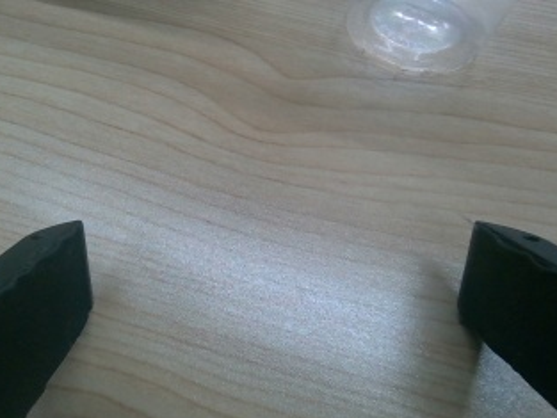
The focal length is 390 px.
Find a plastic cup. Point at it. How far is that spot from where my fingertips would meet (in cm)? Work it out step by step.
Where the fingertips would meet: pixel (270, 235), depth ≈ 11.2 cm
Plastic cup: pixel (424, 34), depth ≈ 14.0 cm
Ahead = object depth - fingertip depth = 14.0 - 11.2 = 2.8 cm
Right of the fingertips ≈ 5.8 cm
Down from the fingertips ≈ -7.1 cm
Total distance = √(ahead² + right² + down²) = √(2.8² + 5.8² + (-7.1)²) = 9.6 cm
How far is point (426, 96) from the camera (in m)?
0.128
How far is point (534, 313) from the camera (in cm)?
6.7
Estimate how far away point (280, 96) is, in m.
0.129
